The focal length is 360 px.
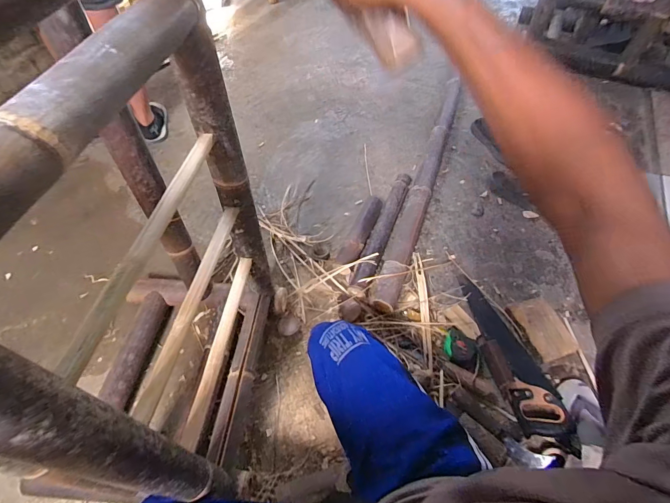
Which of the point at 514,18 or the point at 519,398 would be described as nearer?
the point at 519,398

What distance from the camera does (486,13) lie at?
26.7 cm

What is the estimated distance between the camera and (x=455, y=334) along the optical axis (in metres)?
0.952

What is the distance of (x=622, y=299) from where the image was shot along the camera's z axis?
237 millimetres

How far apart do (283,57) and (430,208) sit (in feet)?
3.596

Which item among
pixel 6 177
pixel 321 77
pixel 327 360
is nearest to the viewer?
pixel 6 177

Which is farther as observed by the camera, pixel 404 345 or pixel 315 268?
pixel 315 268

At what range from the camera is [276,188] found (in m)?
1.341

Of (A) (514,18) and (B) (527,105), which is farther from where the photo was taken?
(A) (514,18)

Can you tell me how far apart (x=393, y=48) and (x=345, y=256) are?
30.82 inches

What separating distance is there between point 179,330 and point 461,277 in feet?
2.657

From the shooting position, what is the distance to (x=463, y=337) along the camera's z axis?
95.7 centimetres

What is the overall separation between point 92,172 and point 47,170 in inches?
51.35

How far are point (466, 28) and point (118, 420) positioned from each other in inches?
18.79

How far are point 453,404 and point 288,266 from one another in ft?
1.931

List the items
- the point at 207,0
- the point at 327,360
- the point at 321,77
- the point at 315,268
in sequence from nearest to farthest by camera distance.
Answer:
the point at 327,360 → the point at 315,268 → the point at 321,77 → the point at 207,0

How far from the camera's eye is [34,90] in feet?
0.920

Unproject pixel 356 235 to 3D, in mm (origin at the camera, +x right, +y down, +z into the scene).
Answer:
(69, -49, 1143)

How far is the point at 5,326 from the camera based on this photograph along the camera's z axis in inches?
39.62

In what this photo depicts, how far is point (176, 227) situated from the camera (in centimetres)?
83.1

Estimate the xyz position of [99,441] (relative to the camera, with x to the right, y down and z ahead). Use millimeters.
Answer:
(-218, 175, 338)

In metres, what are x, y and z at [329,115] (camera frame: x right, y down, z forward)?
(-0.023, -0.581, 1.554)

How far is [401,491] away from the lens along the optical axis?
560 millimetres
